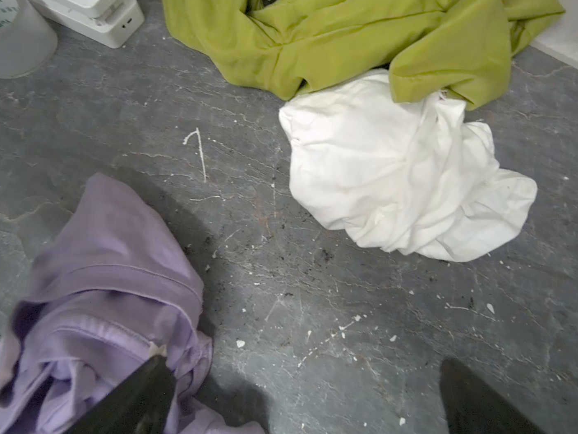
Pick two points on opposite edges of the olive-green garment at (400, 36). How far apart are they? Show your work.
True size ≈ 46.7 cm
Edge pixels: (173, 36), (535, 36)
Size in pixels = 535 − 173 = 362 px
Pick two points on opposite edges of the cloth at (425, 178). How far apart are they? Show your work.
True size ≈ 27.8 cm
Edge pixels: (280, 122), (525, 218)
Size in pixels = √((525 − 280)² + (218 − 122)²) = 263 px
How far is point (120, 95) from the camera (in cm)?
34.8
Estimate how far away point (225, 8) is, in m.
0.302
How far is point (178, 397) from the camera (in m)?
0.223
